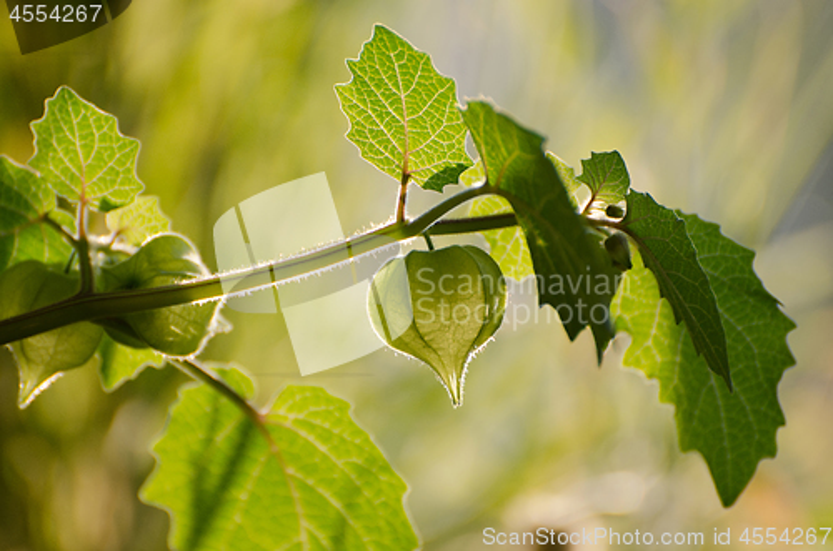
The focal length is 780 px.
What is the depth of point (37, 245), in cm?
19.6
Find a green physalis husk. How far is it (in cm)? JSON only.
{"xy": [438, 308], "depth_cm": 15.0}
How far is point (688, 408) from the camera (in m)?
0.196
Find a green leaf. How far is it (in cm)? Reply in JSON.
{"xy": [688, 373], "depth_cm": 19.6}
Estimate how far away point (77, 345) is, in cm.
16.5
